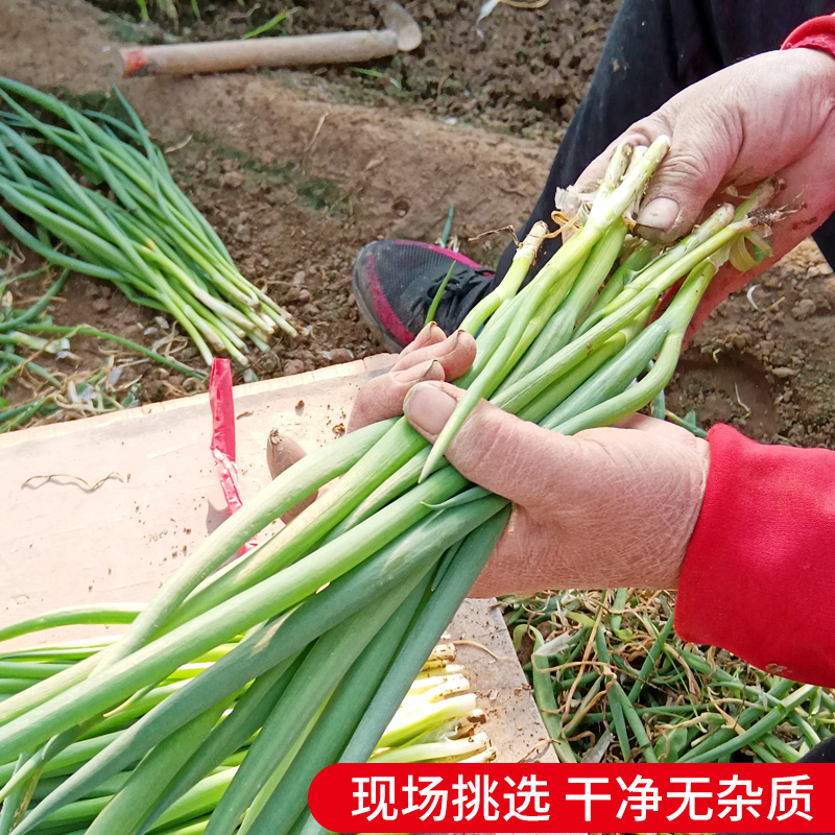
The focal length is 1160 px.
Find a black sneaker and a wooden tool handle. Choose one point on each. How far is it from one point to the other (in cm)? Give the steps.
Black sneaker: pixel (414, 288), depth: about 114.0 cm
Wooden tool handle: pixel (260, 52), depth: about 135.0 cm
Gap across the image: about 34.8 cm
Depth gap = 135.0 - 114.0 = 21.0 cm
Distance = sqrt(gap across the image^2 + depth gap^2) = sqrt(34.8^2 + 21.0^2) = 40.6 cm
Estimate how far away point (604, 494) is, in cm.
67.6
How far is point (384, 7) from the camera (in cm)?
145.8
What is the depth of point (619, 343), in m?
0.717
